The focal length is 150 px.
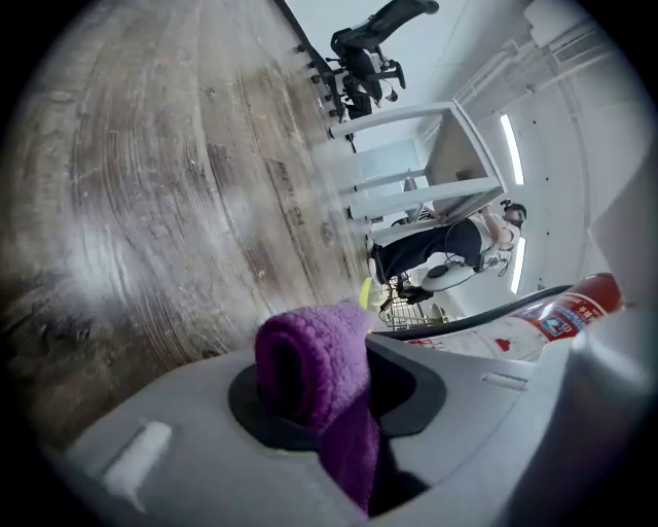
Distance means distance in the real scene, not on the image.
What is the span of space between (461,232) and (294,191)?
1147mm

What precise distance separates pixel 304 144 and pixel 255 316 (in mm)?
396

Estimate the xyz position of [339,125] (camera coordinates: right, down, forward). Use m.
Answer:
(0.041, -0.728, 0.689)

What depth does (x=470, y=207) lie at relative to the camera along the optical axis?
2.370 feet

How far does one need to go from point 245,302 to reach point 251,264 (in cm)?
3.6

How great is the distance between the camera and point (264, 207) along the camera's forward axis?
168mm

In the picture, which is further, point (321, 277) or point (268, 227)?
point (321, 277)

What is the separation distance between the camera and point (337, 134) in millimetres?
712

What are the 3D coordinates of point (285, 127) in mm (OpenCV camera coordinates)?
(-93, -265, 250)

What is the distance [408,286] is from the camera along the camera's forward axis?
11.463 feet

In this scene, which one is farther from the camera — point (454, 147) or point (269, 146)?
point (454, 147)

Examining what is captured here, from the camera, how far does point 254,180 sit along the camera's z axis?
0.517 feet

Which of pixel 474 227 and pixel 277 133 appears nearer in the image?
pixel 277 133

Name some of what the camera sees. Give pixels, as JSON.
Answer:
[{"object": "purple cloth", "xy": [309, 355]}]

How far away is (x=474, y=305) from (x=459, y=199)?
15.100 feet

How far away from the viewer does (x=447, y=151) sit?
28.39 inches

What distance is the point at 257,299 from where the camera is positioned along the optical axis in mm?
135

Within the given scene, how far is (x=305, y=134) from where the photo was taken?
1.162 ft
